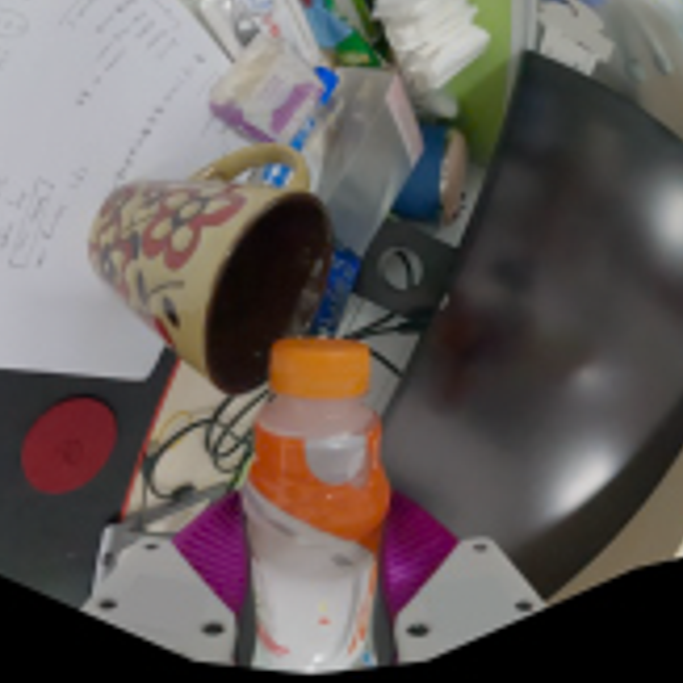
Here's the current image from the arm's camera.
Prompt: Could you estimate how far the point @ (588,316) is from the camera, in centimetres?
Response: 33.2 cm

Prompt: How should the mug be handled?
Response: Grip it gently by its handle or sides and avoid knocking it, since it could chip or break.

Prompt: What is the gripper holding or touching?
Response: A bottle with an orange cap

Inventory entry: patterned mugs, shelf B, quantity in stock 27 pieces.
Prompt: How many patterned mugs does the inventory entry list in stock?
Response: The entry lists 27 pieces in stock.

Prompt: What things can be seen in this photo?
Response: There is a bottle with an orange cap, a flower-patterned mug, a large shiny black curved object, a red disc, some cables, papers with writing and assorted clutter.

